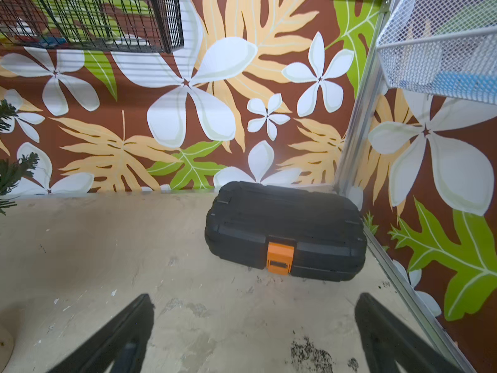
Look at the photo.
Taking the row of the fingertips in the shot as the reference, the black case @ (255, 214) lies above it.
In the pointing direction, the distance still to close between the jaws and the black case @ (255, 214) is 219 mm.
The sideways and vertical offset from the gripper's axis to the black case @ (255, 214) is 2 mm right and 100 mm down.
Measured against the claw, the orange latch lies right.
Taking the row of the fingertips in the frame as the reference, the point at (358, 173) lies above it.
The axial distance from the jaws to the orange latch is 162 mm.
